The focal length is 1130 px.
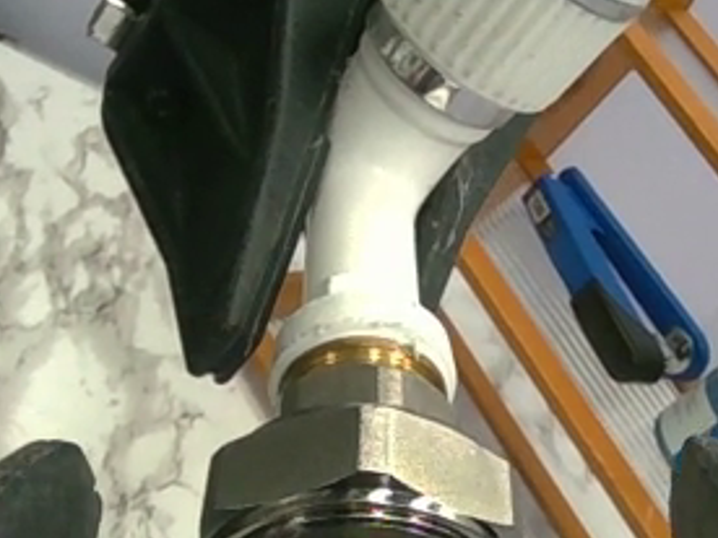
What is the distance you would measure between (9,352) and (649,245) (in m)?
0.59

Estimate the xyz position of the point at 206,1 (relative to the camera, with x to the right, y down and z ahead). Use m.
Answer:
(-0.028, -0.050, 0.216)

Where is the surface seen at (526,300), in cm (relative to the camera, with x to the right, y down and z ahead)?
(9.6, 1.8, 64.1)

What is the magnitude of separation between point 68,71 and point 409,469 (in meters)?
0.76

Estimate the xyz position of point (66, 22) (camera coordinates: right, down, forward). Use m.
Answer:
(-0.207, -0.174, 0.822)

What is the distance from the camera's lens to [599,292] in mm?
642

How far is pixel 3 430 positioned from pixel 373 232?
0.45 meters

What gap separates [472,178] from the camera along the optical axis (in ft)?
0.67

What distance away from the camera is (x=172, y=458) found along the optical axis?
62.2 cm

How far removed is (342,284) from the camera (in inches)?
6.56

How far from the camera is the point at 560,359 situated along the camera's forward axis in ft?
1.97

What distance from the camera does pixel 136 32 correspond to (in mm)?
229

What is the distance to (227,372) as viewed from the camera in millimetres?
182

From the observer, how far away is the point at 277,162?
185mm

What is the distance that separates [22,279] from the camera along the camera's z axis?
64.6 centimetres
